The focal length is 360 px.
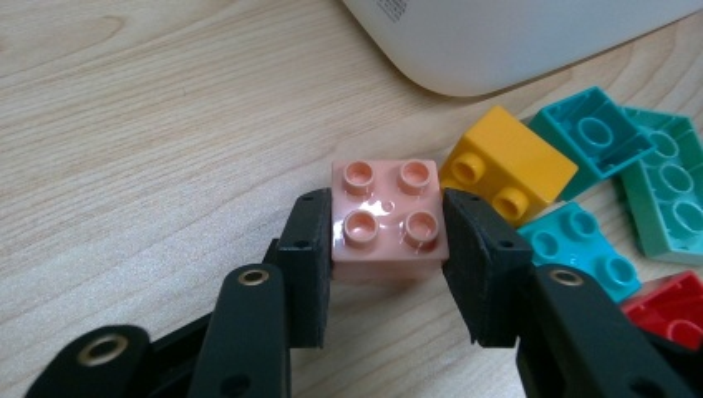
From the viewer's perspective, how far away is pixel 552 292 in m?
0.064

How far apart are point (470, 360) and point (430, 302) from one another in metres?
0.020

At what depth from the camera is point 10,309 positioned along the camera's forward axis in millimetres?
97

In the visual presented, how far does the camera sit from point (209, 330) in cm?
5.7

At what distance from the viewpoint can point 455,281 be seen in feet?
0.286

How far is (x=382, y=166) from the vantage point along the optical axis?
0.323 feet

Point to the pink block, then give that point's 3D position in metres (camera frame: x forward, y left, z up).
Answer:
[385,218], at (0.093, -0.009, -0.005)

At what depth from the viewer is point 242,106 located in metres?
0.137

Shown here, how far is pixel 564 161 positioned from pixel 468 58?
4.7 cm

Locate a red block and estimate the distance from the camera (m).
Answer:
(675, 309), 0.106 m

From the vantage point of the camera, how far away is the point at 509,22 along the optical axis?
0.109 m

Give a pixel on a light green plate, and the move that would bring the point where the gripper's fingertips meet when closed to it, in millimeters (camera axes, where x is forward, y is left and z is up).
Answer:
[672,199], offset (22, -112, 7)

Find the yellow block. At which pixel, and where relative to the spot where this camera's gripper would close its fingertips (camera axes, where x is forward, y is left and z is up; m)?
(508, 163), offset (-0.010, -0.035, 0.018)

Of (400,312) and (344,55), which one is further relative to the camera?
(344,55)

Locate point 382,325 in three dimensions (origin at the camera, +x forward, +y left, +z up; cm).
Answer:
(10.9, -0.9, -3.8)

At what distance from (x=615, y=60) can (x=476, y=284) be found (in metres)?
0.179

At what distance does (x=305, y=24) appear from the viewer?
162 mm

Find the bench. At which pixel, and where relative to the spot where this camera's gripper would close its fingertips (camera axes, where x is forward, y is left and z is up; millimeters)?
(151, 125), offset (14, 81, 34)

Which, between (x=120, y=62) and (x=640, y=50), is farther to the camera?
(x=640, y=50)

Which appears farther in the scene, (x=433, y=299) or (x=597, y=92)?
(x=597, y=92)

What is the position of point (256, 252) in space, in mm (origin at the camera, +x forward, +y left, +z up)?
(113, 30, -17)
